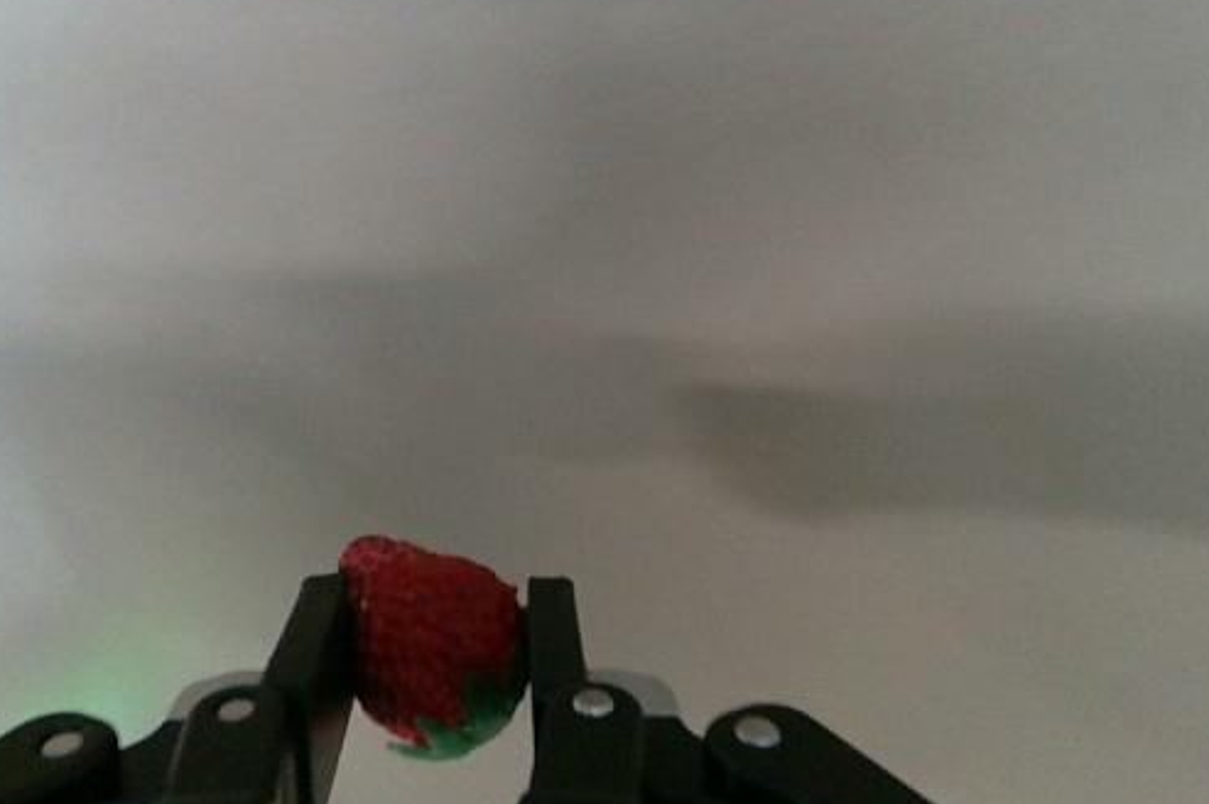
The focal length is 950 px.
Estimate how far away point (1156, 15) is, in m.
0.137
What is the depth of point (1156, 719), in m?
0.193
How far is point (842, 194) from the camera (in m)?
0.170
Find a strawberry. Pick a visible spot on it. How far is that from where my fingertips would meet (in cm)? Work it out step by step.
Where the fingertips would meet: at (439, 628), depth ≈ 16.4 cm
Strawberry: at (437, 623), depth ≈ 14.0 cm
Ahead = object depth - fingertip depth = 14.0 - 16.4 = -2.4 cm
Right of the fingertips ≈ 0.1 cm
Down from the fingertips ≈ -1.0 cm
Straight-line distance = √(ahead² + right² + down²) = √((-2.4)² + 0.1² + (-1.0)²) = 2.6 cm
